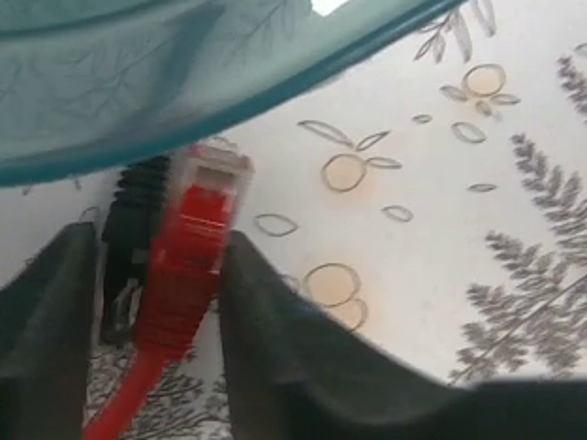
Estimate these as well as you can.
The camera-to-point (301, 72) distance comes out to 68 millimetres.
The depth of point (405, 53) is 152 millimetres.
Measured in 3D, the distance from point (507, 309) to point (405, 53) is 59 millimetres.
